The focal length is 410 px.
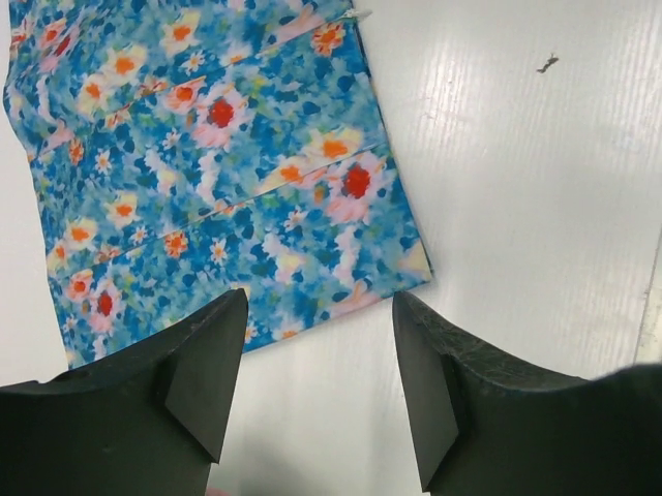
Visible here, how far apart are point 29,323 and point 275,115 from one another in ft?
1.150

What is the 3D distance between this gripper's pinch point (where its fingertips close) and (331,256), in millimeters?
136

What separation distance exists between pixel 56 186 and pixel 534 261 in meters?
0.419

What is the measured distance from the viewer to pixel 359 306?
11.04 inches

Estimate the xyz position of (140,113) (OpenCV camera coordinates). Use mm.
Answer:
(-156, -113, 323)

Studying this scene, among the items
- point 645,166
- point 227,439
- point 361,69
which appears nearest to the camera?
point 645,166

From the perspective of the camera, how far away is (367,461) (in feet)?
0.930

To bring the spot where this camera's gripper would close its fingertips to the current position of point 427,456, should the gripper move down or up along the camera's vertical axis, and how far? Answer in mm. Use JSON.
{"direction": "down", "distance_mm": 31}

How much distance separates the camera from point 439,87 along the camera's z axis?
0.260 m

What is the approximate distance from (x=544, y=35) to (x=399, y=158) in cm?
10.9

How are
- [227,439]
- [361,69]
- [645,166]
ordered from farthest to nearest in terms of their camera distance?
[227,439] → [361,69] → [645,166]

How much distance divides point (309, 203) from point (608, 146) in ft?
0.608

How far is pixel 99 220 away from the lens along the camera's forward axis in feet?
1.172

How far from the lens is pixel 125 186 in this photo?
0.338 m

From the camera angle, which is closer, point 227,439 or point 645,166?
point 645,166

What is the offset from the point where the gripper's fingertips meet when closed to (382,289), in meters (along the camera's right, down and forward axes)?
(0.038, 0.008, 0.123)

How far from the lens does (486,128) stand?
25.0 centimetres

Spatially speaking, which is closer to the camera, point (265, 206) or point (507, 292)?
point (507, 292)

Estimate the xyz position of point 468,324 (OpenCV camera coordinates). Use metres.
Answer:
(0.085, 0.045, 0.256)

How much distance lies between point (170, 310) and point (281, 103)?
190mm

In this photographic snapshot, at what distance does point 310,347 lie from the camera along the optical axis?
0.298 metres

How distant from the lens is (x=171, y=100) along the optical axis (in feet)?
1.030

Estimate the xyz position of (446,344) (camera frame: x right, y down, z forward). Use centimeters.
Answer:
(2.5, 2.1, 9.2)

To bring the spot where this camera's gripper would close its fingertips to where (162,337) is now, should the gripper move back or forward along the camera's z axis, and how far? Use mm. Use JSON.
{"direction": "back", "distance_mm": 51}

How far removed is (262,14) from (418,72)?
122mm

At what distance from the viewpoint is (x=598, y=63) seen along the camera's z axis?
227 mm

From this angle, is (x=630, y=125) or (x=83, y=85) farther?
(x=83, y=85)
